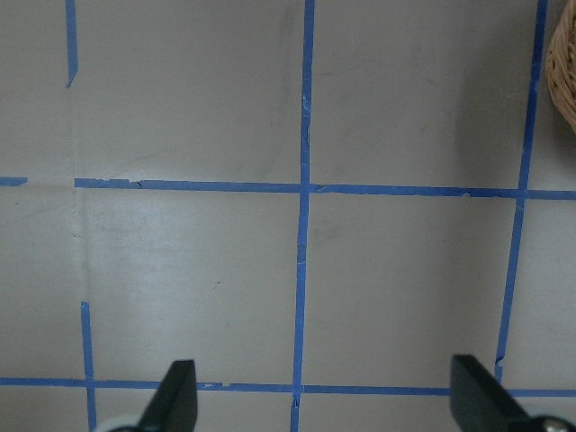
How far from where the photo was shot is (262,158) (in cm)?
45.0

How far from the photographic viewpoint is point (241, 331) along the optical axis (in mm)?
485

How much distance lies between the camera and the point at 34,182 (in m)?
0.46

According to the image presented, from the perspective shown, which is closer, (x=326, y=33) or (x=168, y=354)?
(x=326, y=33)

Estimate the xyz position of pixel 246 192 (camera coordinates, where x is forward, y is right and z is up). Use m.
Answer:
(0.456, -0.048, 0.026)

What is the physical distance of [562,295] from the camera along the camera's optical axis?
0.48 meters

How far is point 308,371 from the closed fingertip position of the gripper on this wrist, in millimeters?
356

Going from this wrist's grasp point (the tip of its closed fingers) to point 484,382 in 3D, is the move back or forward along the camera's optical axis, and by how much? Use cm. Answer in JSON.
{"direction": "back", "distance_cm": 3.7}

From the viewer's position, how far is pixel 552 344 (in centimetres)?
48.8

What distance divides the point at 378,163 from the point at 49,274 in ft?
1.27

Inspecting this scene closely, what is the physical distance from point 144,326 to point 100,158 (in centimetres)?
19.5

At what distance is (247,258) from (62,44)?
295 mm

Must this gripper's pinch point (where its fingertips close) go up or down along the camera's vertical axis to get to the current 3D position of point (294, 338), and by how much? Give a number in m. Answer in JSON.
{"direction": "down", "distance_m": 0.085}

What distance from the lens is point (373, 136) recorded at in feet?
1.46

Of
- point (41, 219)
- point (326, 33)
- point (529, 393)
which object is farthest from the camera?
point (529, 393)

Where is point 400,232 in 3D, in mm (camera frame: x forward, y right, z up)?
(464, 123, -18)

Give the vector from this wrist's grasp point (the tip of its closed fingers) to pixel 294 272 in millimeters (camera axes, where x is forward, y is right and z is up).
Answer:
(312, -6, -6)

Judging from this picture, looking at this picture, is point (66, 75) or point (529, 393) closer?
point (66, 75)

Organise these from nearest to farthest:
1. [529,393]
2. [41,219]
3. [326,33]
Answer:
[326,33] < [41,219] < [529,393]

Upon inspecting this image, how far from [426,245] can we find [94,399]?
0.43m

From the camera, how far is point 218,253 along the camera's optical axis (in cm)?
46.8

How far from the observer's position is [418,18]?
0.42 m

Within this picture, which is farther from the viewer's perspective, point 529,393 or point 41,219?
point 529,393

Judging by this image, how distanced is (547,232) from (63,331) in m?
0.56

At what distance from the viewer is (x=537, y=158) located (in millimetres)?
450

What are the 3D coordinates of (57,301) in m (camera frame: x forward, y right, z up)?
(0.479, -0.267, -0.098)

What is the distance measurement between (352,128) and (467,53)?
0.456 ft
